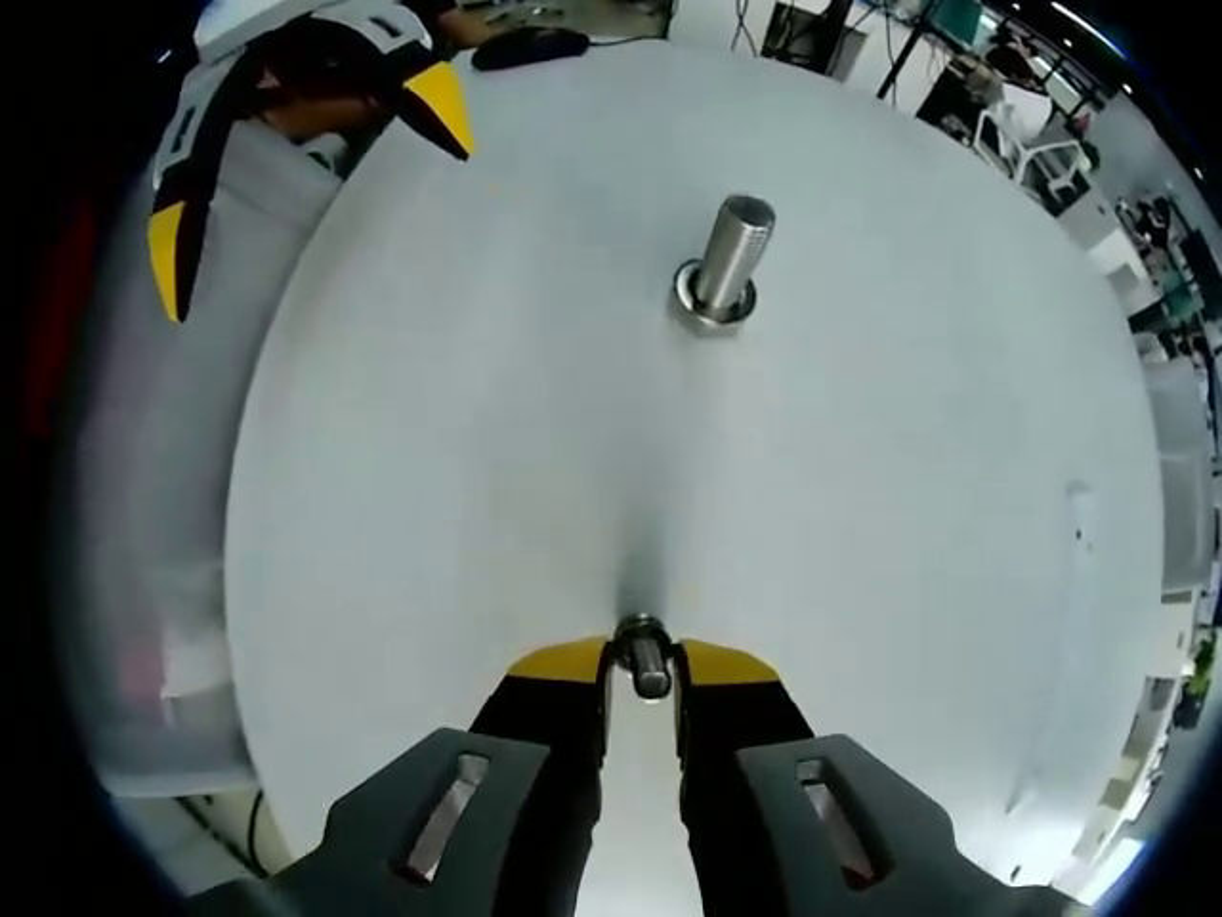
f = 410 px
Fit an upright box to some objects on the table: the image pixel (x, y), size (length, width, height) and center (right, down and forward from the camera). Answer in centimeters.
1. large silver metal bolt: [716, 289]; [3.2, 2.3, 6.7]; [4.1, -6.9, 13.8] cm

